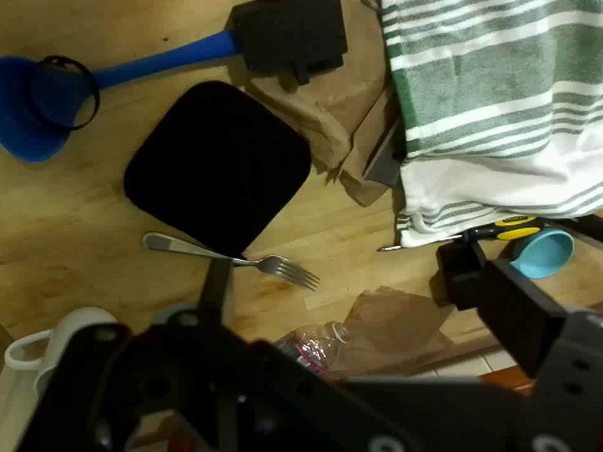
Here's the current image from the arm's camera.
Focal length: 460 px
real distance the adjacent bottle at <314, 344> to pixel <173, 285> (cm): 22.0
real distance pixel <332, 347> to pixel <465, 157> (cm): 31.7
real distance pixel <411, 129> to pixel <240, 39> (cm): 18.1
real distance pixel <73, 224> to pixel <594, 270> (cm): 68.1
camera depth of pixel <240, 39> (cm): 37.6
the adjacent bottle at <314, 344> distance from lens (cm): 64.6
